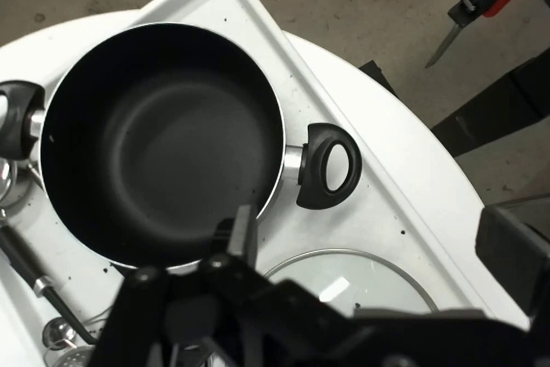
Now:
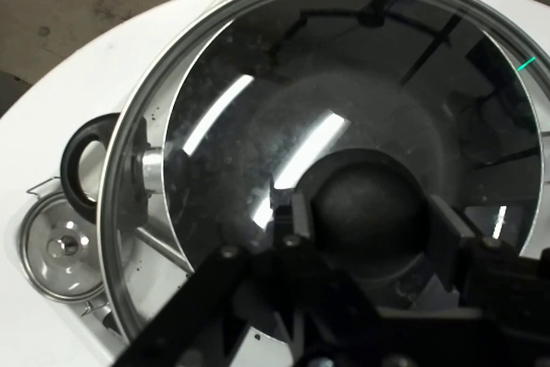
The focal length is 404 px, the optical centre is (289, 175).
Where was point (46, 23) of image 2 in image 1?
[43, 11]
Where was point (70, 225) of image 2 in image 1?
out of view
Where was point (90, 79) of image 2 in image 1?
[31, 58]
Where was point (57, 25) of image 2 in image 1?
[53, 15]
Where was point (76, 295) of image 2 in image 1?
out of view
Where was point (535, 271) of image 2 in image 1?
on the gripper
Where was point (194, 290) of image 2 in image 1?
on the gripper
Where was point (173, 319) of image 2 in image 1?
on the gripper
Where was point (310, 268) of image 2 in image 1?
on the gripper
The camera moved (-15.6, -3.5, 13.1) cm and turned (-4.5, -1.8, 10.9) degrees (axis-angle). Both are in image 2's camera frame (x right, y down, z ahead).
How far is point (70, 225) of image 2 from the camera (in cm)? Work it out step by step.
Match in image 1: out of view, so can't triangulate
Depth by eye ≈ 36.1 cm
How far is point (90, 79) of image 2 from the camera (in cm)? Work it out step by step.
Match in image 1: (31, 58)
Lens distortion: small
With the camera's turn undone = (31, 58) rotated by (4.5, 1.8, -10.9) degrees = (23, 76)
Parallax in x = 23 − 90 = -67 px
Pixels from centre = 23 − 289 = -266 px
Depth = (focal length × move right − pixels from centre × move ahead) / parallax = (404 × (-15.6) − (-266) × 13.1) / (-67) = (-6302.4 − (-3484.6)) / (-67) = -2817.8 / (-67) = 42.1 cm
